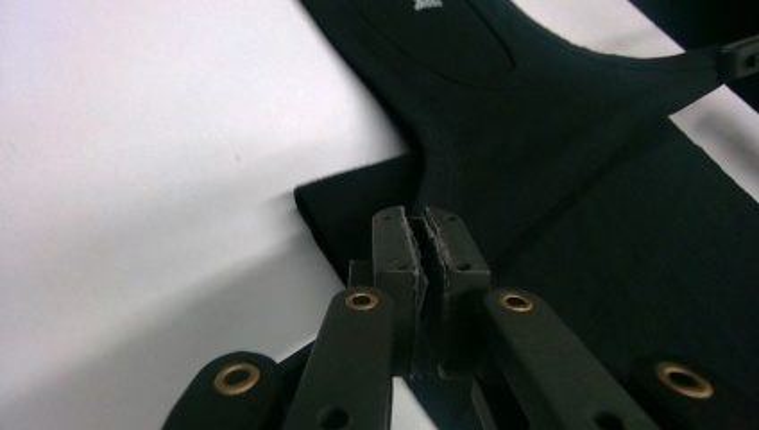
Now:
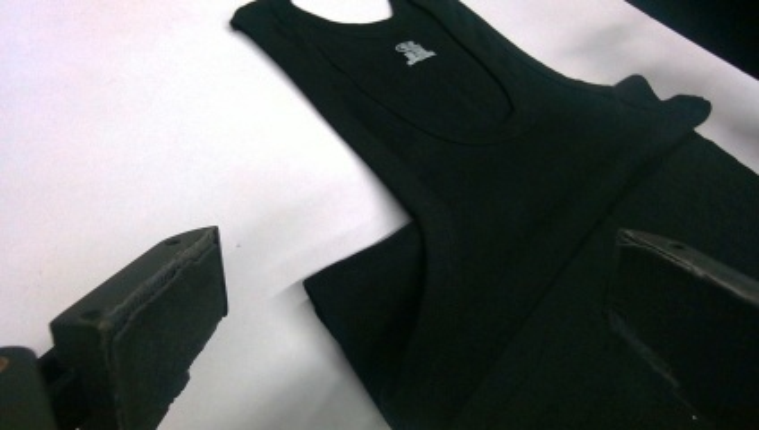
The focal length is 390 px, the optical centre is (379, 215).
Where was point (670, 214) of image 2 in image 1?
[656, 184]
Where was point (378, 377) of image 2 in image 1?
hidden
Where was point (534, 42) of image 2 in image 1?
[539, 9]
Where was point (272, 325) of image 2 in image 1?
[258, 228]
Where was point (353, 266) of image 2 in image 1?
[347, 182]
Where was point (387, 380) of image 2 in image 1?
hidden
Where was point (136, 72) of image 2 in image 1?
out of view
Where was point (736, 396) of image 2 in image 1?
on the gripper
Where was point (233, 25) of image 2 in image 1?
out of view
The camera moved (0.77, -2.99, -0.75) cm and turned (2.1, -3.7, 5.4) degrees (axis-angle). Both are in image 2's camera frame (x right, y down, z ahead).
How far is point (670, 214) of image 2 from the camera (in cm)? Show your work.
Same point in image 1: (656, 184)
Lens distortion: small
Without the rotation = (656, 184) rotated by (-2.1, 3.7, -5.4) degrees = (691, 169)
Disparity in y = 169 − 214 = -45 px
Pixels from centre = 169 − 215 = -46 px
Depth = (focal length × move down − pixels from centre × move ahead) ÷ disparity = (390 × (-2.99) − (-46) × (-0.75)) ÷ (-45) = (-1166.1 − 34.5) ÷ (-45) = -1200.6 ÷ (-45) = 26.7 cm
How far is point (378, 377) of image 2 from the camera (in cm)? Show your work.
Same point in image 1: hidden, so can't triangulate
Depth ≈ 15.2 cm
